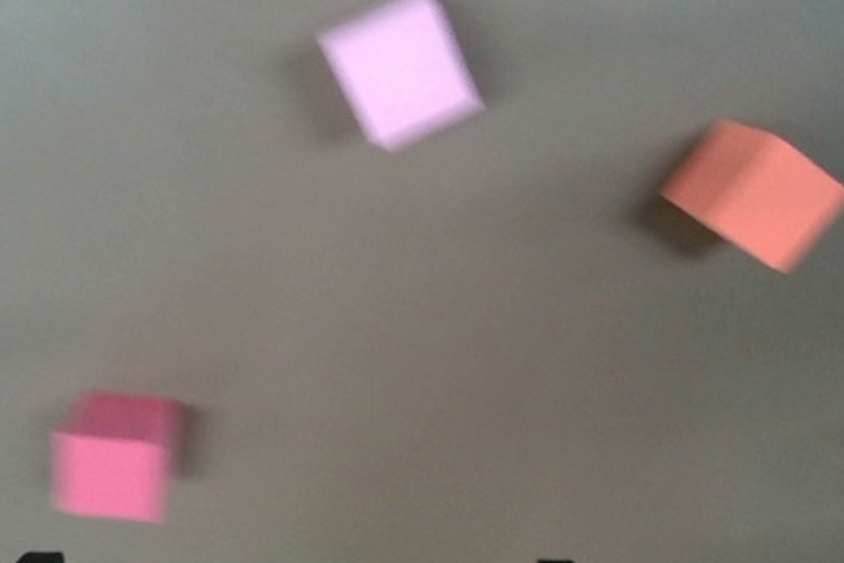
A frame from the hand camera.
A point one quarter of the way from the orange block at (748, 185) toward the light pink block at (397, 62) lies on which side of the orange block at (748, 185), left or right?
left
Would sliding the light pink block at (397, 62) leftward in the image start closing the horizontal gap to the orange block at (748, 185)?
no
